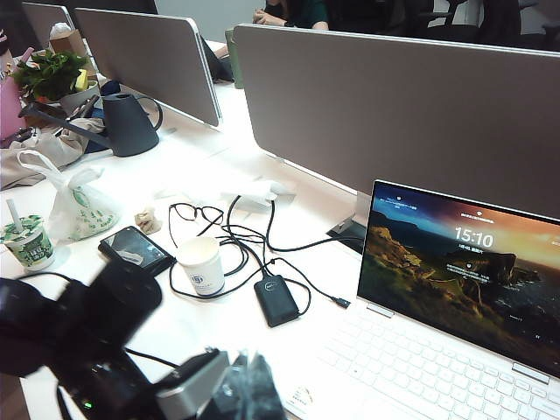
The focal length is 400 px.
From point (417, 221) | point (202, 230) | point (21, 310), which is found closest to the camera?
point (21, 310)

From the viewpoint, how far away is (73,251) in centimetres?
87.7

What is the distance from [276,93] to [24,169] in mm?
815

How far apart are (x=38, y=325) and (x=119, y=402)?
10.2 centimetres

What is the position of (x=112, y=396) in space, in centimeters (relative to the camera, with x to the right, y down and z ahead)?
(-14.1, 15.4, 32.7)

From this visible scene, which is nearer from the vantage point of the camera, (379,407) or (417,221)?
(379,407)

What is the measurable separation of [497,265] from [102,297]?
0.463 m

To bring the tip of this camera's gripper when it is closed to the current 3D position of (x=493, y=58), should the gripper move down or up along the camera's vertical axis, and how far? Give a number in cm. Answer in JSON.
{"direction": "up", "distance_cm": 23.5}

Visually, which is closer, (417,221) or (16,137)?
(417,221)

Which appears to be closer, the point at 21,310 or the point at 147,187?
the point at 21,310

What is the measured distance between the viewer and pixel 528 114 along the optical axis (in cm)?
52.3

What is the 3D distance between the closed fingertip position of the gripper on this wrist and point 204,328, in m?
0.593

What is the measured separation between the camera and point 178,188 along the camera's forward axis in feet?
3.403

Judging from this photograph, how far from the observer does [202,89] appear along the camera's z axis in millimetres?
1269

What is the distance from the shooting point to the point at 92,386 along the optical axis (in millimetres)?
335

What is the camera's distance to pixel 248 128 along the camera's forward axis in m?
1.311

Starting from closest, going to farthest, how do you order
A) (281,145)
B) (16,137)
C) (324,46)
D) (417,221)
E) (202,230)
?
(417,221), (324,46), (202,230), (281,145), (16,137)

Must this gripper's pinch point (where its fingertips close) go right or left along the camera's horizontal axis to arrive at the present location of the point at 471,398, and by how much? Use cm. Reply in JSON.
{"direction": "right", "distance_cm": 23.9}

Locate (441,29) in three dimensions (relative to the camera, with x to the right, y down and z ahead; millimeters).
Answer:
(978, -1122, 2501)

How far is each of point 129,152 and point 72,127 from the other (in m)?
0.192

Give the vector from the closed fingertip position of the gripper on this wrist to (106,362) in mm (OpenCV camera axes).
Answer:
(-145, 95, 249)

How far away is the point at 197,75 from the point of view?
125.3 centimetres

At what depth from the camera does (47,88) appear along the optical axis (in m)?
1.431

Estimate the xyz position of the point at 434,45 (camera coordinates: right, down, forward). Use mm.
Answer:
(217, -238, 581)

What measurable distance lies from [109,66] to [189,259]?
1664 millimetres

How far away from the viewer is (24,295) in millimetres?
355

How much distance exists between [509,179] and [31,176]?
49.41 inches
